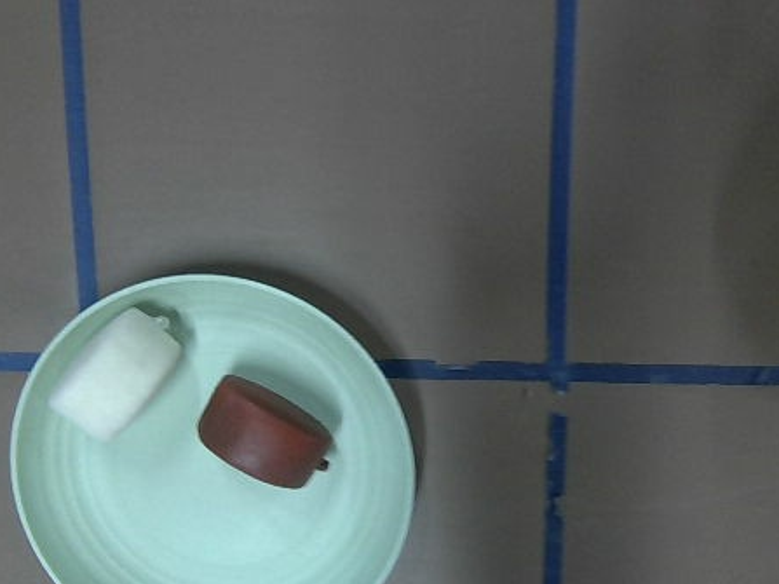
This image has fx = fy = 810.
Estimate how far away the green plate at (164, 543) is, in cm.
40.4
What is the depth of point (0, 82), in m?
0.401
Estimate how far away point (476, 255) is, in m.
0.413
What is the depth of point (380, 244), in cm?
41.2
